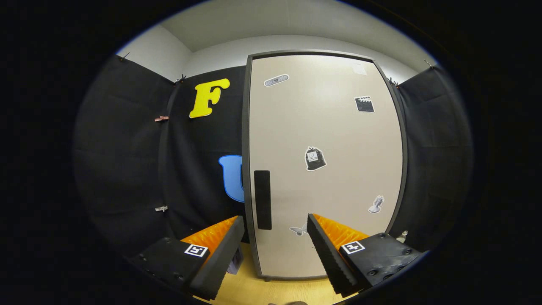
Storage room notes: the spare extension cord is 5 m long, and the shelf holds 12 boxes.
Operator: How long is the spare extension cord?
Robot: 5 m
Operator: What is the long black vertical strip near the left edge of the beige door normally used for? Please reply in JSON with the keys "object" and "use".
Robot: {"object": "door handle", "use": "gripping the door to open or close it"}
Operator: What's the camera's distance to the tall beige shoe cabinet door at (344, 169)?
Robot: 286 millimetres
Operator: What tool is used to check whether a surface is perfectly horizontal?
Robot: A spirit level
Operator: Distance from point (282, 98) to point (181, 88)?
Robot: 971 millimetres
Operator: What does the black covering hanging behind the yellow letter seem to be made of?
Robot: Fabric
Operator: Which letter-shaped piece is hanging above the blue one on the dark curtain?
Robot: The yellow letter F is above the blue piece on the dark curtain.
